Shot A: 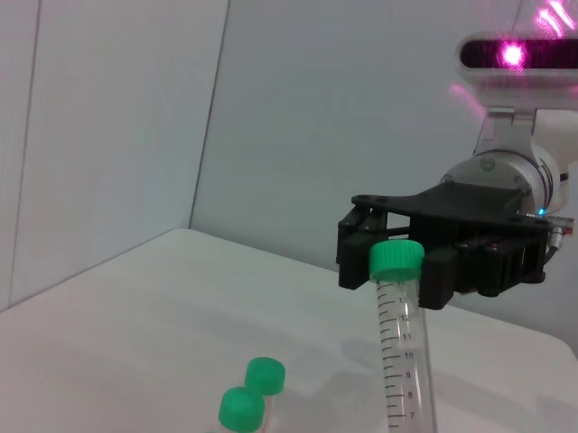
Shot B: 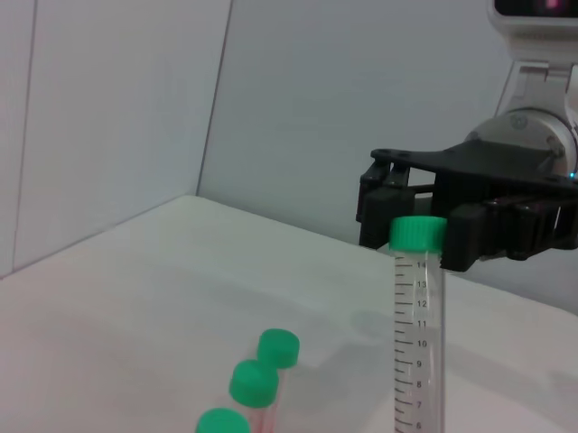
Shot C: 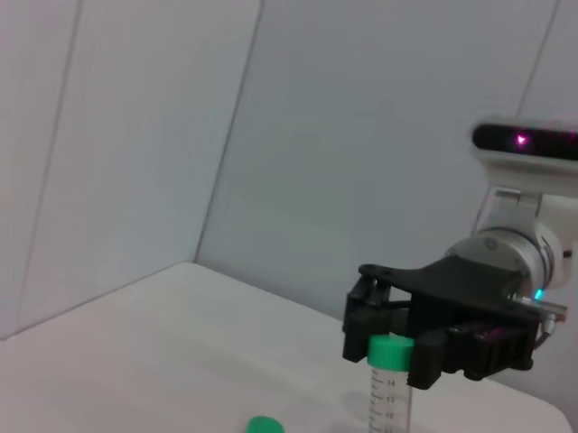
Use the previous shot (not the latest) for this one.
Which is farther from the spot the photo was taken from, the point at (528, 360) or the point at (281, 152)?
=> the point at (281, 152)
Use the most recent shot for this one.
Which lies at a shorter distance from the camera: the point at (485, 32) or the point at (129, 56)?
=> the point at (129, 56)
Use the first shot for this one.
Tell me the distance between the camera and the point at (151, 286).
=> 24.7 in
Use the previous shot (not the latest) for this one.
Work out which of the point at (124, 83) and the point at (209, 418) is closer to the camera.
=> the point at (209, 418)
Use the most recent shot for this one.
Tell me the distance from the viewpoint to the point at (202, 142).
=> 29.6 in
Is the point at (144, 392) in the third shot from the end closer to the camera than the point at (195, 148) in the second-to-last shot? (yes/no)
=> yes
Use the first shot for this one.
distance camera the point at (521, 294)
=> 31.0 in
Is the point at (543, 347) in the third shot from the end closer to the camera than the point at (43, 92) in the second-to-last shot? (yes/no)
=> no
